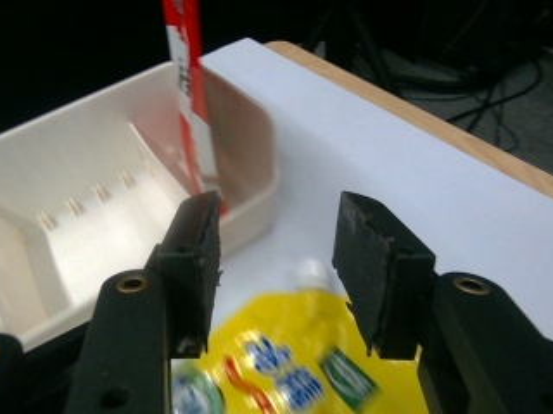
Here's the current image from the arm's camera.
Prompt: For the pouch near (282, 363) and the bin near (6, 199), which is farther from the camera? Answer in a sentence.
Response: It would be the bin.

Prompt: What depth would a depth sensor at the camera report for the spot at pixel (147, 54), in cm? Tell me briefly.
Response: About 120.9 cm.

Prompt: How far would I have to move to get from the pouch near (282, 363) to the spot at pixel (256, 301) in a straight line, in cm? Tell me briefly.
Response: 4.4 cm or so.

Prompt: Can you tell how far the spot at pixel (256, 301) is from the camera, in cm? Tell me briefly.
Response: 24.1 cm from the camera.

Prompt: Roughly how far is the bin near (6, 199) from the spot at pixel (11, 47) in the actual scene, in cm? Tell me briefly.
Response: Looks like 99.5 cm.

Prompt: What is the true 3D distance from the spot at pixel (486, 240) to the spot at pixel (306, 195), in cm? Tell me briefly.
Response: Somewhere around 13.1 cm.

